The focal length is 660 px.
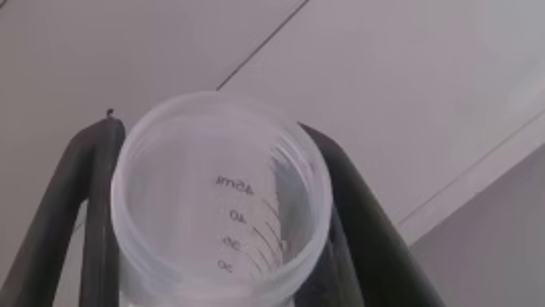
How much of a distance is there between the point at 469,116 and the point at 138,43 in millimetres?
554

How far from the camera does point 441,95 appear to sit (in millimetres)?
885

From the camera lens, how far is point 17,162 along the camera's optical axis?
1.189 metres

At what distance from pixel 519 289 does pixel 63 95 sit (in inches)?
31.28

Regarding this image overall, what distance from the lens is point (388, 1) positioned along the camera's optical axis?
3.238ft

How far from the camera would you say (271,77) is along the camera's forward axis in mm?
1057

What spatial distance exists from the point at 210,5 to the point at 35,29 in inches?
13.12

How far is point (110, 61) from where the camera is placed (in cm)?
112.9

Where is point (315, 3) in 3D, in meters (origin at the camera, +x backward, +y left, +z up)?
(-1.061, -0.062, 0.234)

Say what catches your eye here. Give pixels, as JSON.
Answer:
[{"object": "clear graduated tube", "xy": [216, 269]}]

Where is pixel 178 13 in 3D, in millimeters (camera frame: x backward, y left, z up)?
(-1098, 159, 235)

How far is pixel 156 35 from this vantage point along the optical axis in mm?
1109

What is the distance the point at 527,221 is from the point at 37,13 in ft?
2.835

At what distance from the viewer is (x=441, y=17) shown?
0.927 metres

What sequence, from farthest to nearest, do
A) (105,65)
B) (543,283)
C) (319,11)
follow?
(105,65) > (319,11) > (543,283)

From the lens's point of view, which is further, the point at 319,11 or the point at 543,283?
the point at 319,11

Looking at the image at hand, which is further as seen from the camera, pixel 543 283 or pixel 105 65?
pixel 105 65

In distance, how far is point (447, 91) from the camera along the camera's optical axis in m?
0.881
